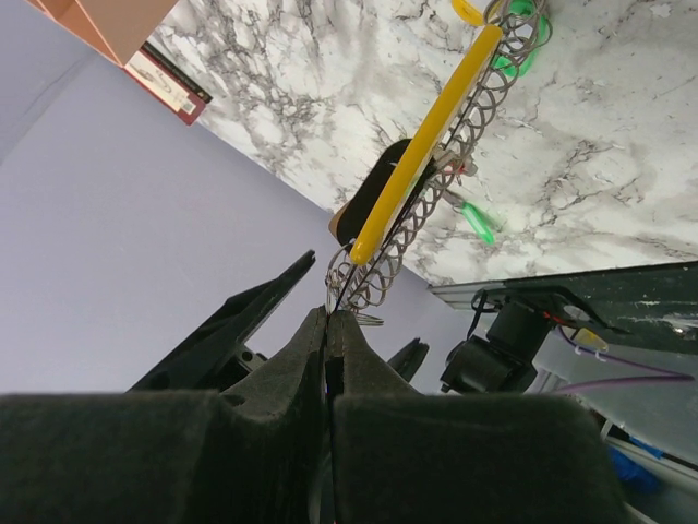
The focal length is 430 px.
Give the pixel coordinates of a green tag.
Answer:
[527, 32]

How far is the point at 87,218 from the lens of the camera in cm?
73.6

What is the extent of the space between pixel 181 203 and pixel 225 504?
0.793 m

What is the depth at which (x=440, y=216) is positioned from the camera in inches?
18.45

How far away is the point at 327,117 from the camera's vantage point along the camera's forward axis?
416 millimetres

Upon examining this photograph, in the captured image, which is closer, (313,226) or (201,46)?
(201,46)

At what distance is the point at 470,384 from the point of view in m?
0.497

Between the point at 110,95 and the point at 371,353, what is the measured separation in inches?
33.27

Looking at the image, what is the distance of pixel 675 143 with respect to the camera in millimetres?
208

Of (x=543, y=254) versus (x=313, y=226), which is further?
(x=313, y=226)

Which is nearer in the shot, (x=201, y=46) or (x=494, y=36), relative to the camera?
(x=494, y=36)

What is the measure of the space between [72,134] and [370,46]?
682 mm

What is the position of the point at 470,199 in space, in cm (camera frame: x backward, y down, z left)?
(-38.9, -5.9, -10.9)

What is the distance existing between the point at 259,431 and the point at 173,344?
0.772m

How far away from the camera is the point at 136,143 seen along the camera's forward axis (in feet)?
2.479

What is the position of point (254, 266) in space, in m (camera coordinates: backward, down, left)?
(-0.774, 0.005, 0.173)

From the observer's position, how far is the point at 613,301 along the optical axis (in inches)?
16.02

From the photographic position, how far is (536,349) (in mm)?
515
